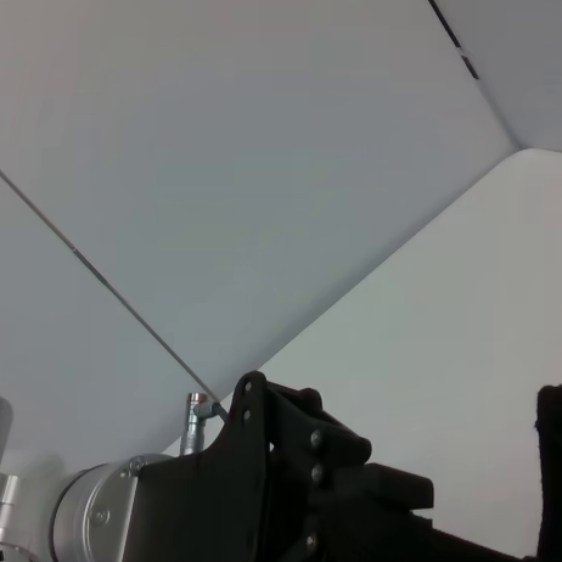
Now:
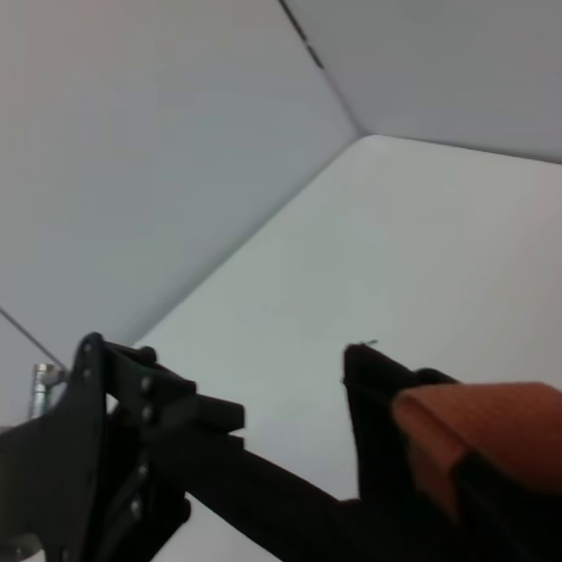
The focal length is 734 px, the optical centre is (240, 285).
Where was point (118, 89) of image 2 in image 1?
[263, 105]
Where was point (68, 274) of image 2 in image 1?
[207, 289]
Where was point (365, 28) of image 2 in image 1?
[528, 35]
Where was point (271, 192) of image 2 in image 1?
[416, 209]
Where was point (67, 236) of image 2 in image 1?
[208, 251]
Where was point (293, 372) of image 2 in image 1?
[440, 402]
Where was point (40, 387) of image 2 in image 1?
[193, 418]
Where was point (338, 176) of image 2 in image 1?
[491, 192]
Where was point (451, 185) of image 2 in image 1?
out of view
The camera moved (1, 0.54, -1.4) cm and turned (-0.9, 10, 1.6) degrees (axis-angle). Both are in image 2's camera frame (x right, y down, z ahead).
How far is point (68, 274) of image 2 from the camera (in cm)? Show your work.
Same point in image 1: (207, 289)
Lens distortion: small
With the camera's turn undone = (207, 289) rotated by (0.9, -10, -1.6) degrees = (76, 280)
Disparity in x = 76 - 68 = 8 px, too small to triangulate
Estimated depth ≈ 71.4 cm
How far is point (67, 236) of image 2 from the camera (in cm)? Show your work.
Same point in image 1: (208, 251)
Lens distortion: small
With the camera's turn undone = (208, 251) rotated by (0.9, -10, -1.6) degrees = (76, 241)
Disparity in x = 76 - 67 = 9 px, too small to triangulate
Estimated depth ≈ 70.2 cm
